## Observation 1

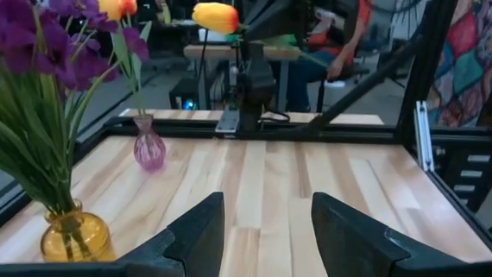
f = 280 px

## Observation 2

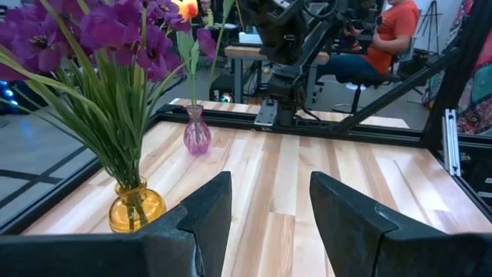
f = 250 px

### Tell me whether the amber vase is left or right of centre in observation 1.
Left

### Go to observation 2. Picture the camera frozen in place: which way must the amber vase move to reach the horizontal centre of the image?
Right

